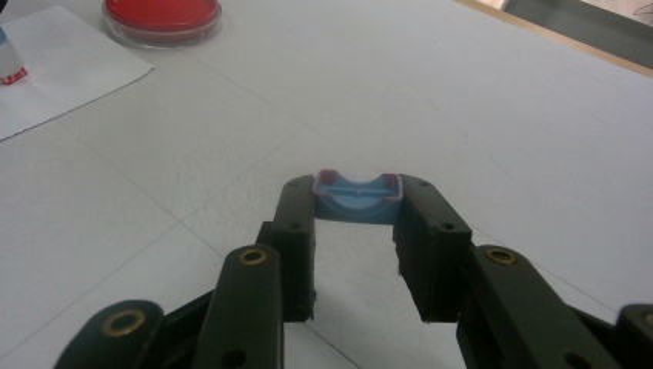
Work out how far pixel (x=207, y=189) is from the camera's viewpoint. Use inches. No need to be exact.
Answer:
approximately 6in
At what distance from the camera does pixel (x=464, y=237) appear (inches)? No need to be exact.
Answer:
approximately 3in
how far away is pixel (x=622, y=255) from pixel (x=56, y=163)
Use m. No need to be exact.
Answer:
approximately 0.29m
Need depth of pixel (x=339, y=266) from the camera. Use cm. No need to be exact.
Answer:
approximately 15cm
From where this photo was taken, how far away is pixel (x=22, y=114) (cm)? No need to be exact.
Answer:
approximately 17cm
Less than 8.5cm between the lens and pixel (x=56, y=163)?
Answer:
nope
